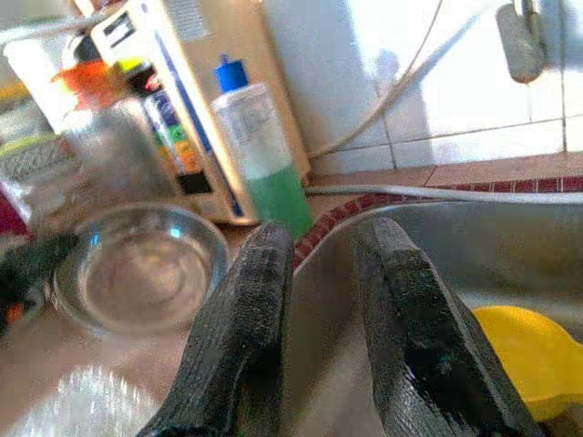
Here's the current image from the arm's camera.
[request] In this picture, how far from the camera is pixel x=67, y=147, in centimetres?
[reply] 44.9 cm.
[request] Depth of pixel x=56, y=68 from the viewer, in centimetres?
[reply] 54.2 cm.
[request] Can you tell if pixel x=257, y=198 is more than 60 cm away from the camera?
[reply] Nope.
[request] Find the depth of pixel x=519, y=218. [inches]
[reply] 13.3 in.
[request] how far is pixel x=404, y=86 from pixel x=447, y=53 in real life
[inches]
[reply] 2.2 in.
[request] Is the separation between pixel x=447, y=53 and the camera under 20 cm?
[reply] Nope.
